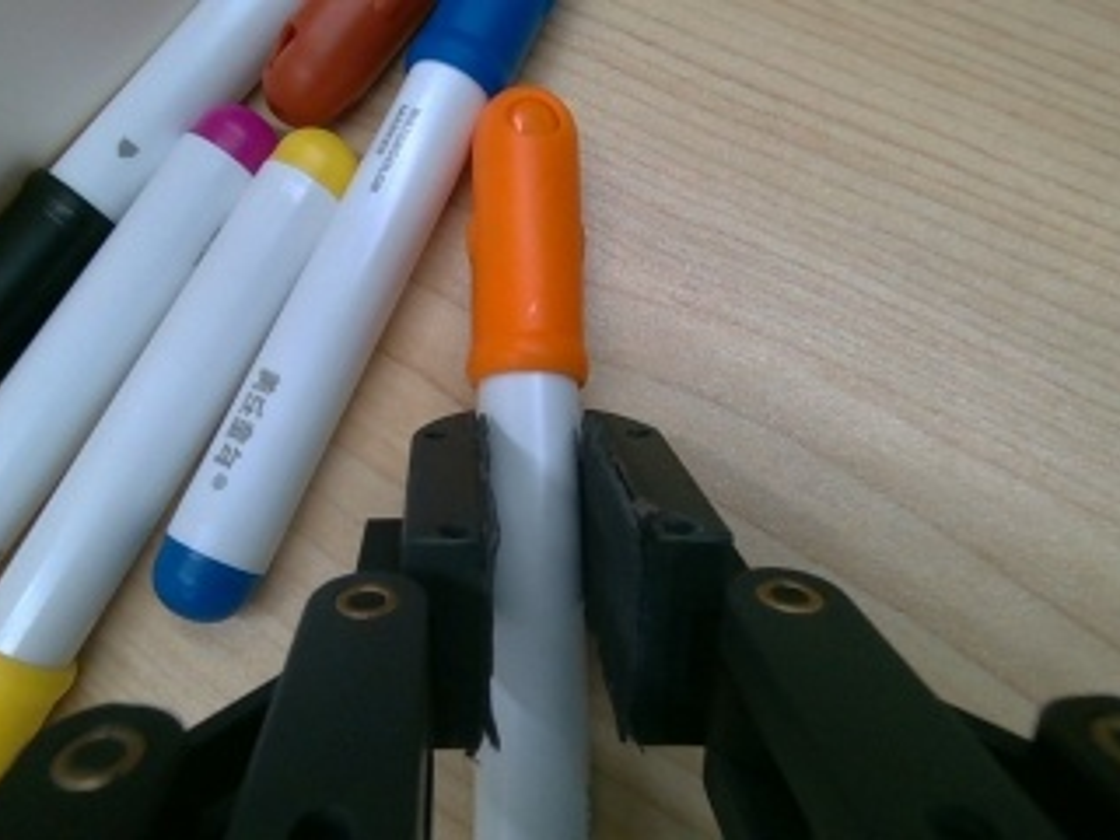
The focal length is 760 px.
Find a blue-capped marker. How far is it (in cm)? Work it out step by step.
Position in the image: (309, 372)
Edges: (303, 276), (387, 318)
Apparent size = √((387 − 303)² + (318 − 276)²) = 94 px
Real size ≈ 1.4 cm
Depth = focal length × real size / apparent size = 760 × 1.4 / 94 = 11.3 cm
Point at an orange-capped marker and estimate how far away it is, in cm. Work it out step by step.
Position in the image: (523, 152)
Edges: (470, 236), (582, 236)
Apparent size = 582 − 470 = 112 px
Real size ≈ 1.4 cm
Depth = focal length × real size / apparent size = 760 × 1.4 / 112 = 9.5 cm
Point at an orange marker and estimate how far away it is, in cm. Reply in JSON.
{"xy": [530, 358], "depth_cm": 9.0}
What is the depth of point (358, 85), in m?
0.127
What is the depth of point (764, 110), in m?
0.124
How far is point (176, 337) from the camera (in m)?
0.111
